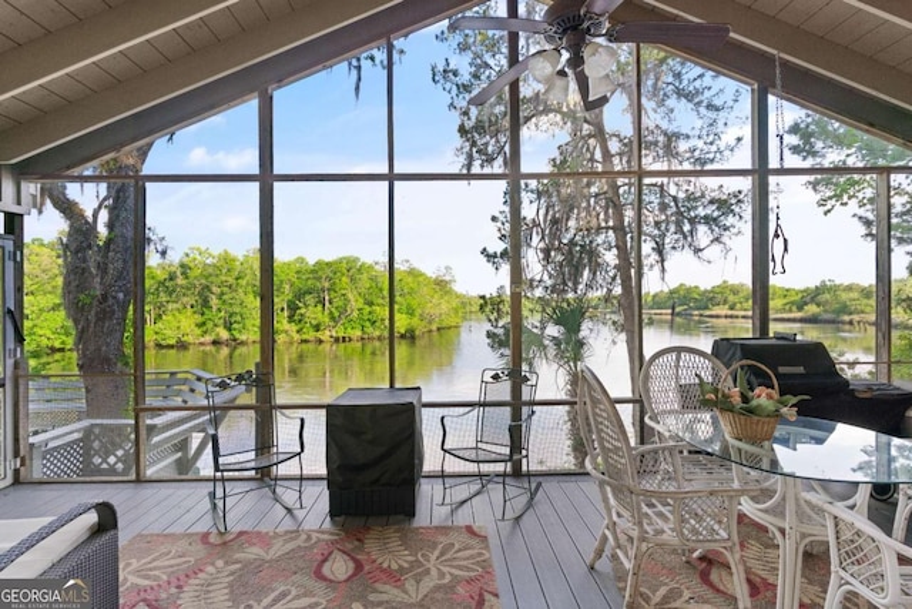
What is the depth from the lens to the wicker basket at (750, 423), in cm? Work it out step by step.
Edges: (748, 360), (748, 444)
True size parallel to the image plane ≈ 36.5 cm
Size in pixels = 444 - 360 = 84 px
Focal length ≈ 520 px
Depth = focal length · true size / size in pixels = 520 · 36.5 / 84 = 226.0 cm
